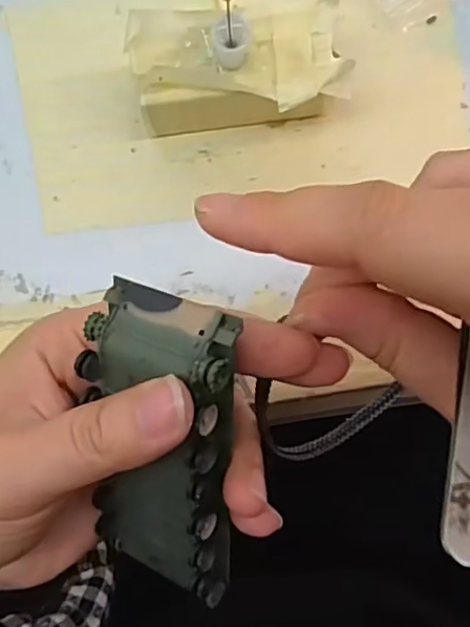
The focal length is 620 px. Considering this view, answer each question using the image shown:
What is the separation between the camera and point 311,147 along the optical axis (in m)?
0.280

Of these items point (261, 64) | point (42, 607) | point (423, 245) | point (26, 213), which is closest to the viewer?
point (423, 245)

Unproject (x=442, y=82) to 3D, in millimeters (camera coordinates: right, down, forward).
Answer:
(92, -102, 281)

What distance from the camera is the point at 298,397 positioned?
10.61 inches

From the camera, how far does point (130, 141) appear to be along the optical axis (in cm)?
28.2

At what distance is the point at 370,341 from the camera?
0.157 meters

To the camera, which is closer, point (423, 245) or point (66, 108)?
point (423, 245)

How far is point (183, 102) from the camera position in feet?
0.831

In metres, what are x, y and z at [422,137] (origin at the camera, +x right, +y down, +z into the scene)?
(0.083, -0.077, 0.278)

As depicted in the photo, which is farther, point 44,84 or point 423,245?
point 44,84

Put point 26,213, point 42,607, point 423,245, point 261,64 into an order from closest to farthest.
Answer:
point 423,245 → point 42,607 → point 261,64 → point 26,213

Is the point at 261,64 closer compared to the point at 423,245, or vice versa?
the point at 423,245

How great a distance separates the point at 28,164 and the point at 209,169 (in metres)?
0.081

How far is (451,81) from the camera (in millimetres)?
281

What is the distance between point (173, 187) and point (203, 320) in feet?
0.440

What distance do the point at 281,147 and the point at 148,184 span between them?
2.42 inches

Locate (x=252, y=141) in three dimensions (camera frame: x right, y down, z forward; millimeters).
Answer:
(8, -76, 280)

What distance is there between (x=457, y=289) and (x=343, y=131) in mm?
174

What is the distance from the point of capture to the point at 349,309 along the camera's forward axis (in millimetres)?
154

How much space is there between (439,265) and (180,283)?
0.540 ft

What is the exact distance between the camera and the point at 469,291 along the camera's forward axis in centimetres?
12.2

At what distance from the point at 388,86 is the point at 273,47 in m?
0.062

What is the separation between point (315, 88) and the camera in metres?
0.246
